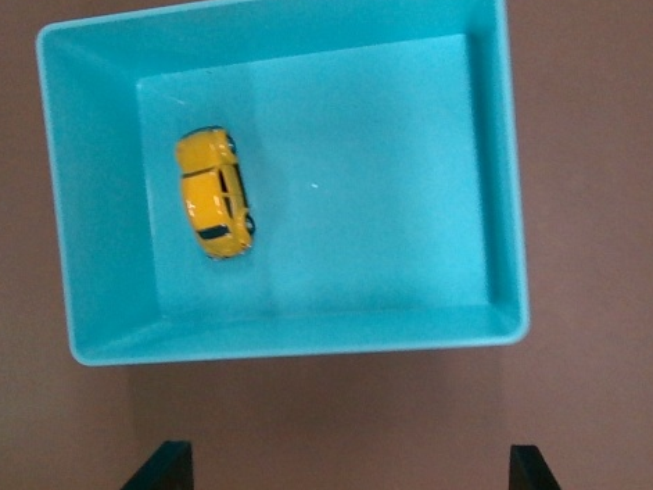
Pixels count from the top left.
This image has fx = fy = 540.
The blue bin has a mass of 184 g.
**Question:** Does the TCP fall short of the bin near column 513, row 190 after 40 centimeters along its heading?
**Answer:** No

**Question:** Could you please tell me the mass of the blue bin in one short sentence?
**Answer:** The blue bin has a mass of 184 g.

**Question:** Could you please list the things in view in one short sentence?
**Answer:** There is a yellow toy car, a blue bin, a brown surface and two dark gripper tips.

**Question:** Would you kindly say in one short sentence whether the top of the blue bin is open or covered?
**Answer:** The top of the blue bin is open.

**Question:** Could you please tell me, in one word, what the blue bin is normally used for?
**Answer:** Storage

